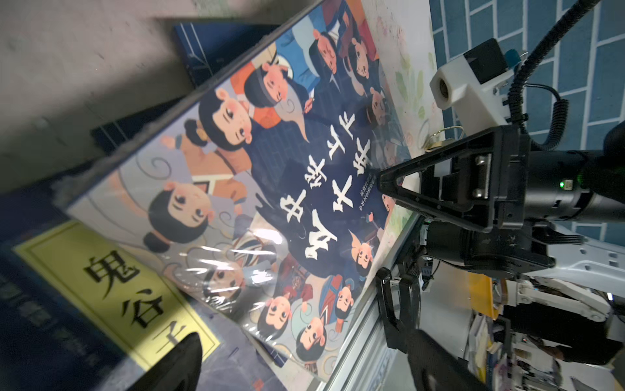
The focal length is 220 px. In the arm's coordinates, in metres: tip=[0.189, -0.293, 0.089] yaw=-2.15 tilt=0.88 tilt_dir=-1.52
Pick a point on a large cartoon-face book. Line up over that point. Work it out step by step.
Large cartoon-face book: at (270, 189)
Where the gripper would land: (255, 314)
Offset right in the image ~ 0.005 m
Offset up in the image ~ 0.063 m
Image right, in the arm's axes = (cos(yaw), sin(yaw)) = (cos(-2.15), sin(-2.15)) = (-0.547, -0.837)
Image up, in the arm's axes = (-sin(yaw), cos(yaw)) = (0.837, -0.547)
Move = offset right * image right + offset up * image up = 0.005 * (-0.547, -0.837) + 0.063 * (0.837, -0.547) = (0.050, -0.039) m
New position = tip + move = (0.189, -0.293) + (0.050, -0.039) = (0.239, -0.332) m
Distance to move = sqrt(0.050**2 + (-0.039)**2) = 0.063 m
Lined up before moving (within 0.02 m)? 0.063 >= 0.02, so no
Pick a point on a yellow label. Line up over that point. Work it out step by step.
Yellow label: at (111, 287)
Where the gripper would land: (255, 314)
Offset right in the image ~ -0.058 m
Offset up in the image ~ 0.022 m
Image right, in the arm's axes = (cos(yaw), sin(yaw)) = (cos(-2.15), sin(-2.15)) = (-0.547, -0.837)
Image up, in the arm's axes = (-sin(yaw), cos(yaw)) = (0.837, -0.547)
Move = offset right * image right + offset up * image up = -0.058 * (-0.547, -0.837) + 0.022 * (0.837, -0.547) = (0.050, 0.037) m
New position = tip + move = (0.189, -0.293) + (0.050, 0.037) = (0.239, -0.256) m
Distance to move = sqrt(0.050**2 + 0.037**2) = 0.062 m
Lined up before moving (within 0.02 m)? 0.062 >= 0.02, so no
